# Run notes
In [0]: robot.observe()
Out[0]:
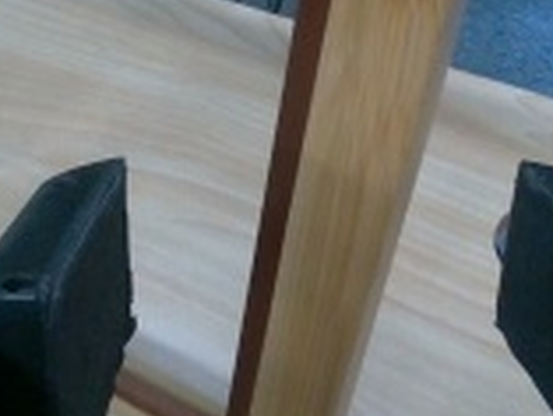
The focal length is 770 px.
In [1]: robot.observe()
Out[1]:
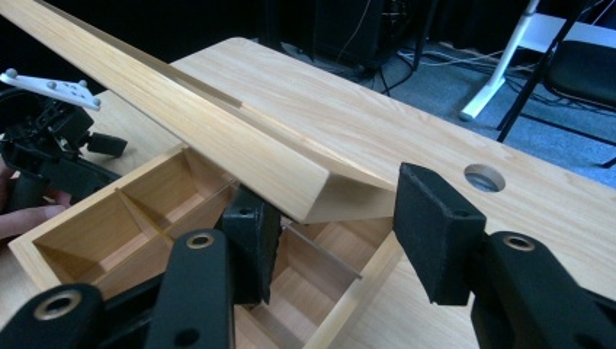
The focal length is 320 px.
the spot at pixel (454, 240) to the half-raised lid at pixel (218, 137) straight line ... 0.06 m
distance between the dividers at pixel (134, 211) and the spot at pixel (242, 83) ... 0.33 m
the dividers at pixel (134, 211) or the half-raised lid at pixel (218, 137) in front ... the half-raised lid
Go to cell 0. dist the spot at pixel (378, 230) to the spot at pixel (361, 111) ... 0.02 m
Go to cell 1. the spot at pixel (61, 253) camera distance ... 0.26 m
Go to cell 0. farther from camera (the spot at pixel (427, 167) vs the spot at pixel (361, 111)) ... the spot at pixel (427, 167)
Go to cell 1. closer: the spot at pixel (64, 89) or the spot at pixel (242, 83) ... the spot at pixel (64, 89)
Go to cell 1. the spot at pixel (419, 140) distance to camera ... 0.45 m
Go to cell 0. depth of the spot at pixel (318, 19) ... 0.13 m
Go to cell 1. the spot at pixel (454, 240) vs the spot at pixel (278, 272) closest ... the spot at pixel (454, 240)
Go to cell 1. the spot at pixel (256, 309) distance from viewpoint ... 0.27 m
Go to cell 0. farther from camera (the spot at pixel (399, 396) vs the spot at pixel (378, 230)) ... the spot at pixel (399, 396)
